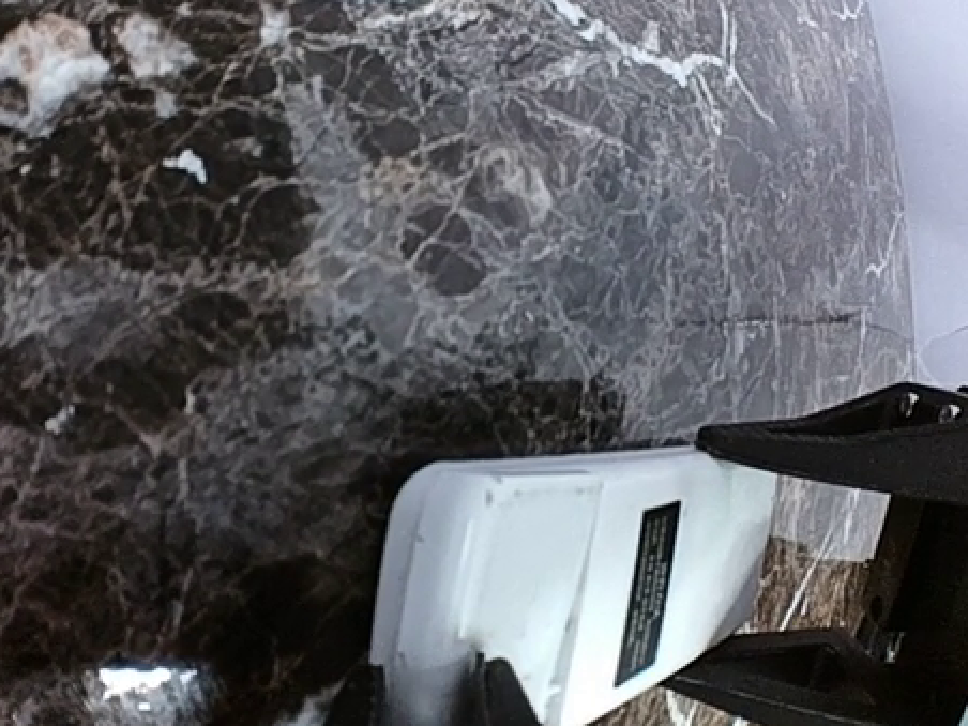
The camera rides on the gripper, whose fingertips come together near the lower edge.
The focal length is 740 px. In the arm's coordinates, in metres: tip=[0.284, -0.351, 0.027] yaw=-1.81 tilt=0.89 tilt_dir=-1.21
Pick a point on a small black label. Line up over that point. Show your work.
Small black label: at (662, 519)
Going straight down, the gripper lands at: (431, 691)
Gap right in the picture: about 0.062 m
Gap up in the picture: about 0.013 m
Picture right, in the arm's axes = (cos(yaw), sin(yaw)) = (cos(-1.81), sin(-1.81)) = (-0.237, -0.972)
Picture up, in the arm's axes = (-sin(yaw), cos(yaw)) = (0.972, -0.237)
Move = gap right * picture right + gap up * picture up = 0.062 * (-0.237, -0.972) + 0.013 * (0.972, -0.237) = (-0.002, -0.063) m
Goal = tip + move = (0.284, -0.351) + (-0.002, -0.063) = (0.282, -0.414) m
Length of the move = sqrt((-0.002)^2 + (-0.063)^2) = 0.063 m
Already lined up (within 0.02 m)? 0.063 >= 0.02, so no
